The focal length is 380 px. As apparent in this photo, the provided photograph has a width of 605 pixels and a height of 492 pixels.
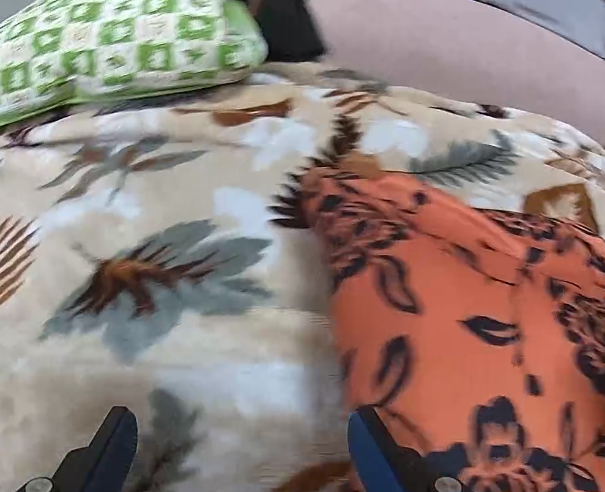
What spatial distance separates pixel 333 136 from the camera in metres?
0.388

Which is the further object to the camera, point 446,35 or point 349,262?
point 446,35

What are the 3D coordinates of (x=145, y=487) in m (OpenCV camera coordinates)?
(-0.068, 0.107, 0.131)

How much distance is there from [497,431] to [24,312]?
270 mm

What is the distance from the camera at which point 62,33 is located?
1.112ft

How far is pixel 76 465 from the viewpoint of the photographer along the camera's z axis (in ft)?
0.216

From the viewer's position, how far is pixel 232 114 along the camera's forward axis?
0.371 metres

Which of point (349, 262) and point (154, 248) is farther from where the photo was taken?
point (154, 248)

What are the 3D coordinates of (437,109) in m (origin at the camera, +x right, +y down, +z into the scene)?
(0.204, -0.208, 0.509)

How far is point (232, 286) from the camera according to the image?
0.230 meters

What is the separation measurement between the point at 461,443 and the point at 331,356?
0.322 feet

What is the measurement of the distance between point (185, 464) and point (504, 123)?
571mm

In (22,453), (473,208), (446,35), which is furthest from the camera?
(446,35)

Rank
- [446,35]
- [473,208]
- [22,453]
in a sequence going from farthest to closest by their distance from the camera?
[446,35] → [473,208] → [22,453]

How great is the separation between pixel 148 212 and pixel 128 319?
109 mm

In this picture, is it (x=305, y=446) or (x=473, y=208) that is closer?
(x=305, y=446)

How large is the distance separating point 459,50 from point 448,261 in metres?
0.480

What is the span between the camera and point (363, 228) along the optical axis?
0.200 metres

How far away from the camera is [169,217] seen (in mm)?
278

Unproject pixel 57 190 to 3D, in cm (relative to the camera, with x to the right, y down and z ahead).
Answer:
(-23.1, -6.5, 30.5)

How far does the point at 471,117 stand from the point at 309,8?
0.278 meters

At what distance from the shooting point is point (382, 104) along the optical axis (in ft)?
1.519

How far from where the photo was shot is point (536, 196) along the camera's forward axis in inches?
14.48
